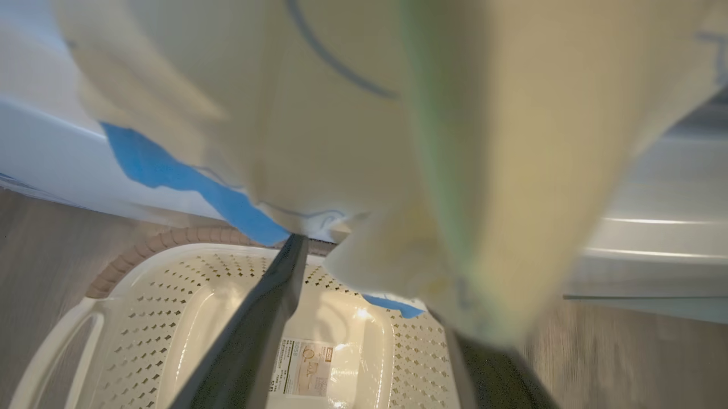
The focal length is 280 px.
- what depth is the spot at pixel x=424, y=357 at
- 25.6cm.
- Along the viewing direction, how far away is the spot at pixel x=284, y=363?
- 27.7cm.
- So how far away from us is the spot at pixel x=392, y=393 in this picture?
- 27.7cm.
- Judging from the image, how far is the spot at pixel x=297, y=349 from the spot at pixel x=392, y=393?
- 10.7cm.
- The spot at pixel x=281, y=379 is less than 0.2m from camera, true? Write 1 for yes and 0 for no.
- 0
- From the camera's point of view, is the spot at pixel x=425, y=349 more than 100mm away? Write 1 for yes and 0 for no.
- 1
